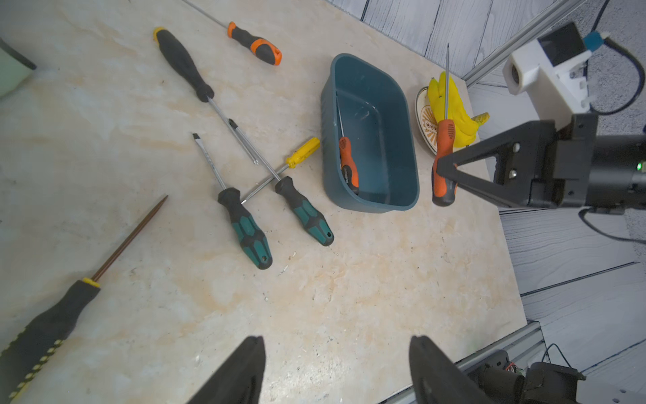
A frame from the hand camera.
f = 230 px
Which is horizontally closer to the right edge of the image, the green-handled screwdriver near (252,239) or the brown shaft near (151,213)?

The green-handled screwdriver.

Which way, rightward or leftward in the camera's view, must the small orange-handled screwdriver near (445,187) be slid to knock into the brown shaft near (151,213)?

Leftward.

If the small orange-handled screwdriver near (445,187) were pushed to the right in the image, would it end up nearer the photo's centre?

No.

